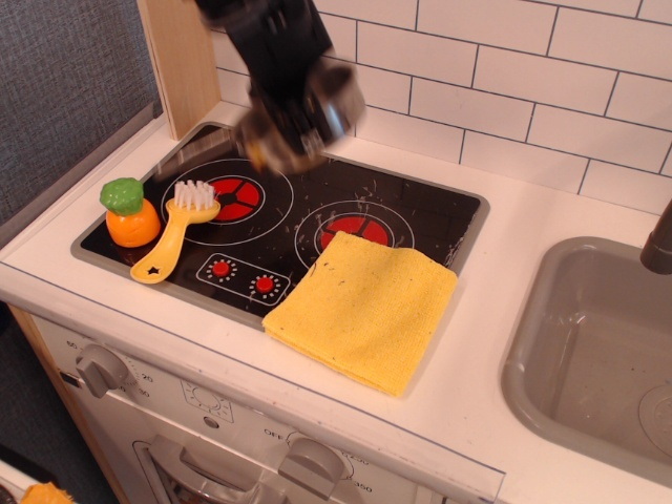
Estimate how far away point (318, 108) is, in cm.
37.2
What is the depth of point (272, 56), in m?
0.35
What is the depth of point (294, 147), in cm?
38.8
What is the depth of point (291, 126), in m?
0.37
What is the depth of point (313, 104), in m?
0.37
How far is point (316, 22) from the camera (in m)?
0.34
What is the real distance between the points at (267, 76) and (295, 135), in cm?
4.8
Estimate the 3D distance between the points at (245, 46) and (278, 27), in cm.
2.0
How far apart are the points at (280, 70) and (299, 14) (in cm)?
3.3
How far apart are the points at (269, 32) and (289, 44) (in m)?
0.01
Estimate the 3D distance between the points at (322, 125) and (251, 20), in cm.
8.2
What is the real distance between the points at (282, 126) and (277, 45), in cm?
4.7
